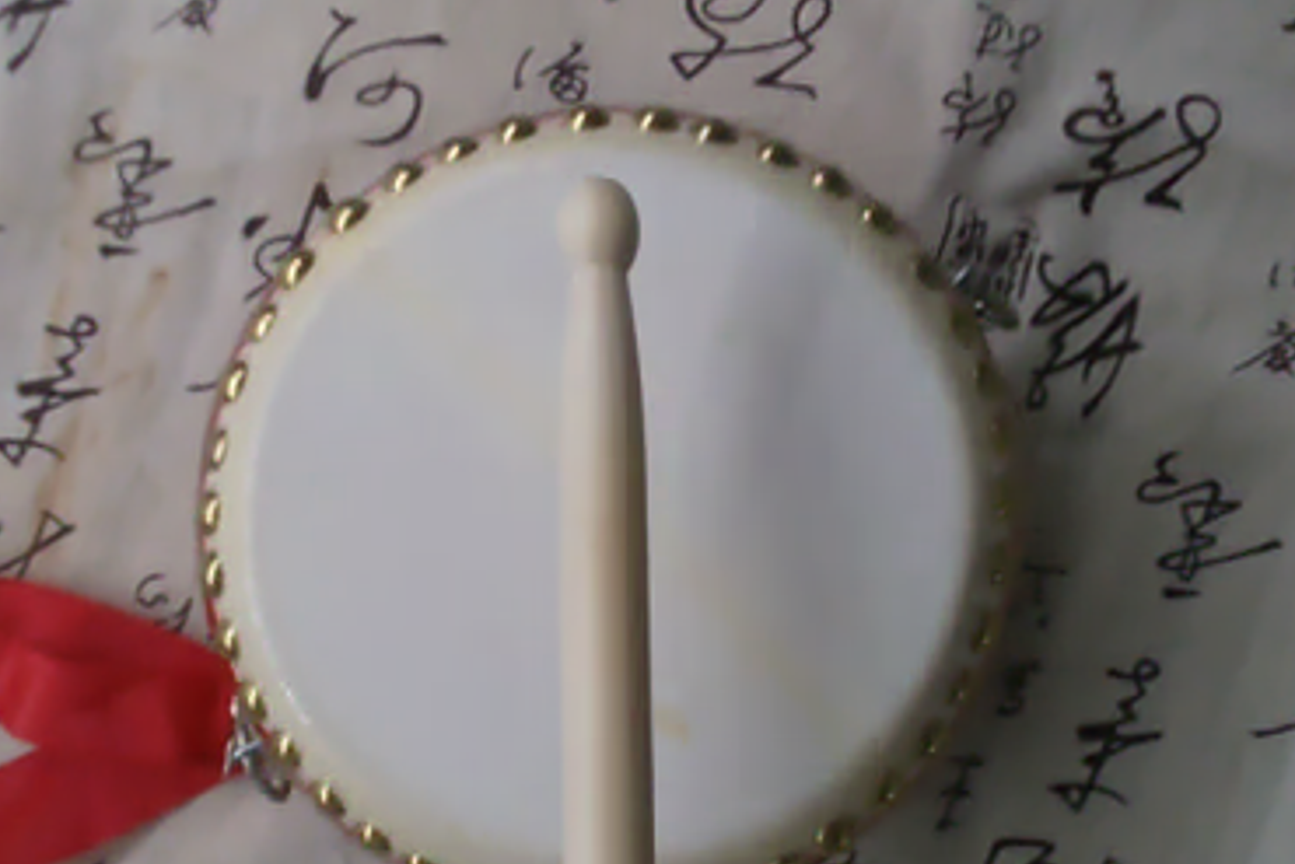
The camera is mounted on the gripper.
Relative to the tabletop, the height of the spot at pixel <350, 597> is 113 mm.
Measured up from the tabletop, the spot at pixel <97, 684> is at 20 mm.
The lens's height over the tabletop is 422 mm.
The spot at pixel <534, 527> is 114 mm above the tabletop.
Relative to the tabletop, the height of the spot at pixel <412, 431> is 113 mm.
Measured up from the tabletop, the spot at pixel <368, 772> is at 111 mm.
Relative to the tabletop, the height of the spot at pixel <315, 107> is 0 mm.
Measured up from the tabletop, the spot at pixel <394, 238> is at 112 mm.
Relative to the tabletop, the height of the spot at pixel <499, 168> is 111 mm.
